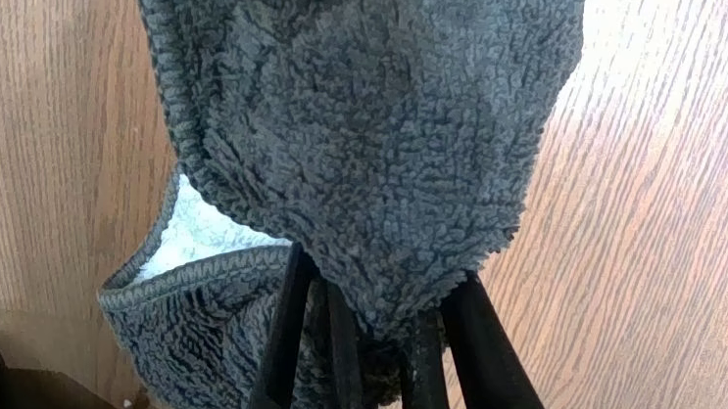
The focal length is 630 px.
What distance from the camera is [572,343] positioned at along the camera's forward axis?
1.609 feet

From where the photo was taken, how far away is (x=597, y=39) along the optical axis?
0.42 m

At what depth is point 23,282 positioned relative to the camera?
18.01 inches

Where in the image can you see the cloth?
(368, 93)

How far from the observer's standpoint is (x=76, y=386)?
486mm

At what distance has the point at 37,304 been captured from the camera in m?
0.46

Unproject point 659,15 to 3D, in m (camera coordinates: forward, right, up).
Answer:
(0.414, 0.185, 0.118)

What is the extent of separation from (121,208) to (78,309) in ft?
0.30

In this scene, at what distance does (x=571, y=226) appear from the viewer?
1.505ft

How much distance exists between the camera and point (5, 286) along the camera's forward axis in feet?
1.50

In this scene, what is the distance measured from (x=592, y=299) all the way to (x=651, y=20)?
0.20 metres

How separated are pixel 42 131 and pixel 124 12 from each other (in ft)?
0.34

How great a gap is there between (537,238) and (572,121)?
0.09 m

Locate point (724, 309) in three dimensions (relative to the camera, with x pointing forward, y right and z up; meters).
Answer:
(0.485, 0.269, -0.079)

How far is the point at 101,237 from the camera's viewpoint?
1.467 feet
